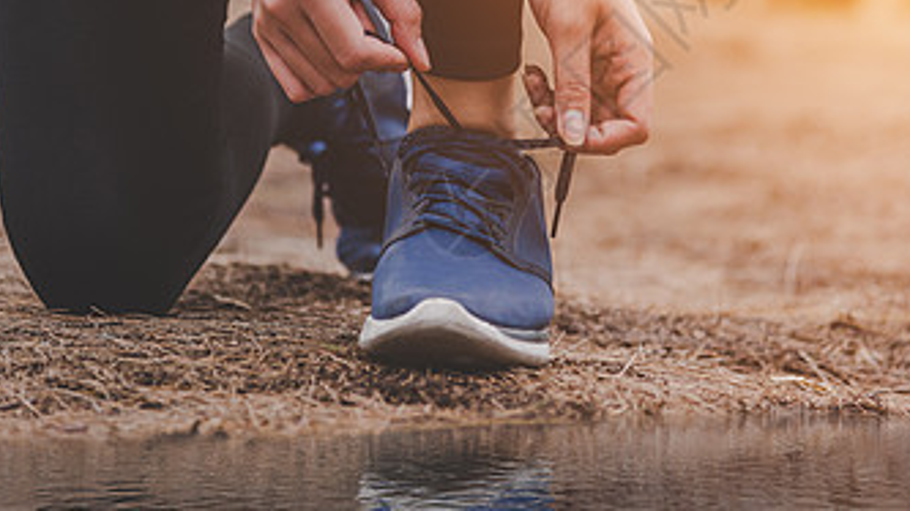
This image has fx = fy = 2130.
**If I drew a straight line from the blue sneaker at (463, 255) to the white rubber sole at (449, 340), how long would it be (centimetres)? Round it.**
7

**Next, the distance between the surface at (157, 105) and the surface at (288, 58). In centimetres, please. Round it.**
26

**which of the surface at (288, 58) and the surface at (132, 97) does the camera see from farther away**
surface at (132, 97)

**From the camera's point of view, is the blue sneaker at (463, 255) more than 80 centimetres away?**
Yes.

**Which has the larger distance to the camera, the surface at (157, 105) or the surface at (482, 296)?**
surface at (157, 105)

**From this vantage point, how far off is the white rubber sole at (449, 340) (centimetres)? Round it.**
109

